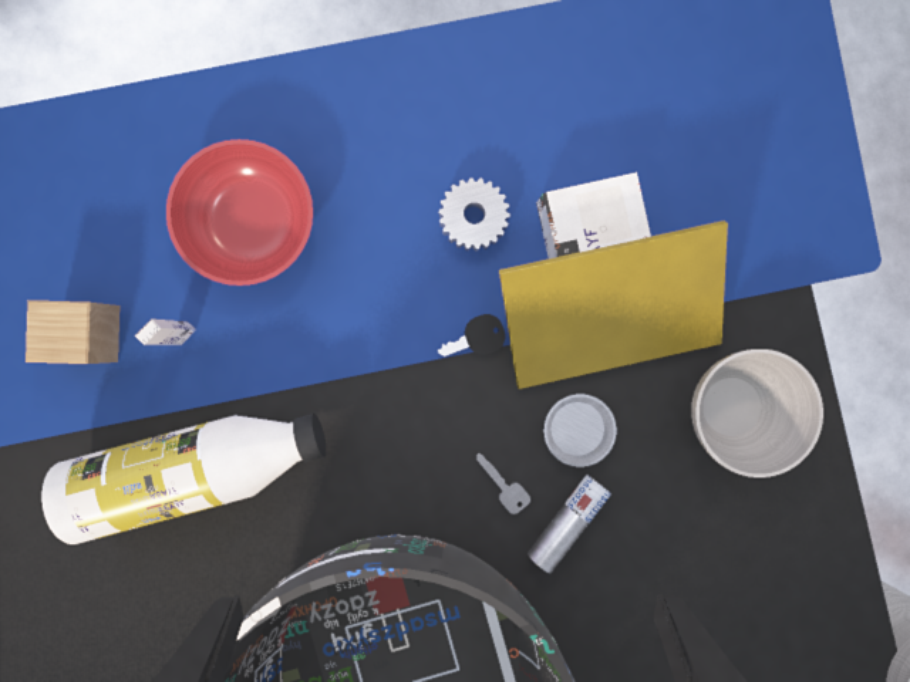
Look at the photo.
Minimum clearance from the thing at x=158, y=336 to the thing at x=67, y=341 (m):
0.038 m
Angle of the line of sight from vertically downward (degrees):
1°
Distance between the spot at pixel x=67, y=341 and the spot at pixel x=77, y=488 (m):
0.093 m
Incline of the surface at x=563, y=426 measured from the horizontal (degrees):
0°
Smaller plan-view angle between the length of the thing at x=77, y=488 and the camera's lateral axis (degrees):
15°
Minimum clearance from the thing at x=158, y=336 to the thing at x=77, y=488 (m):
0.058 m
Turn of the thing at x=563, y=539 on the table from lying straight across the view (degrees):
53°
